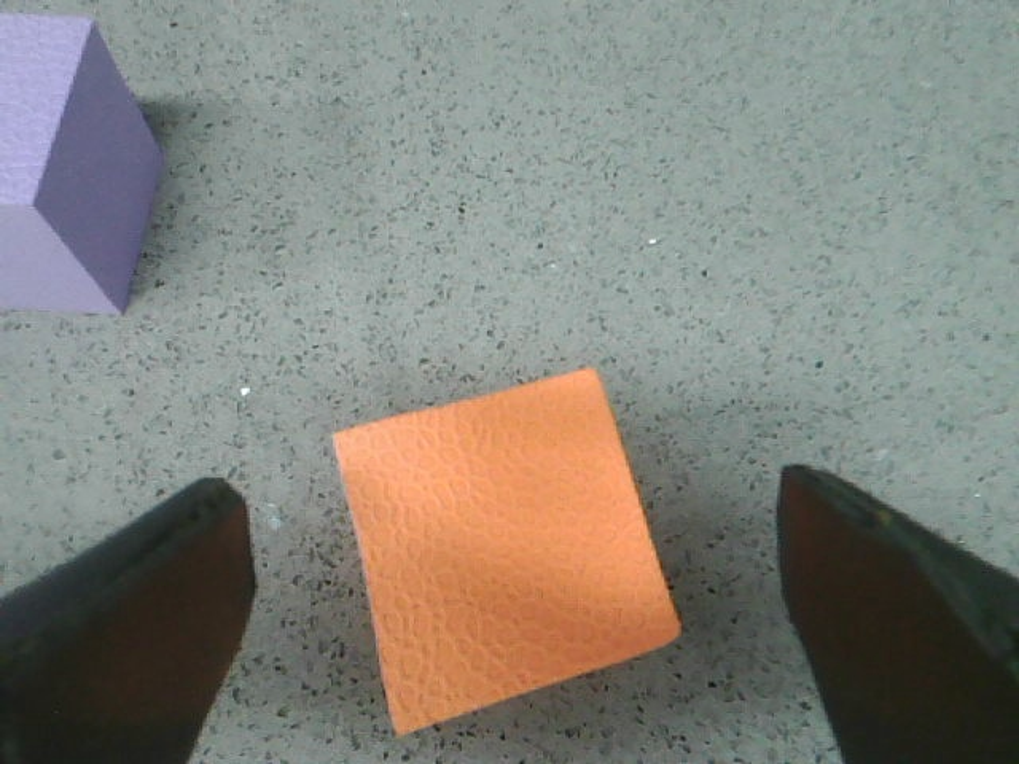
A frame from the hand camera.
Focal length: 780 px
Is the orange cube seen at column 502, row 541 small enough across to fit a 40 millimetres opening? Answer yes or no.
No
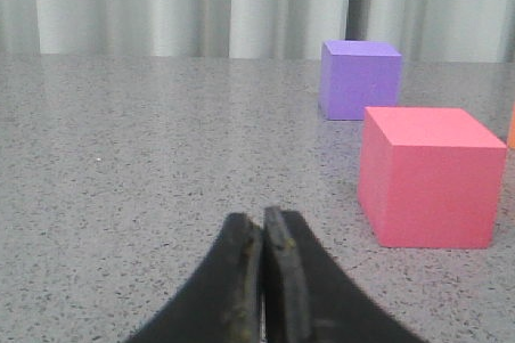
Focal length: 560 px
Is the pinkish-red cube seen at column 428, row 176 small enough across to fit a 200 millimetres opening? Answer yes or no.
Yes
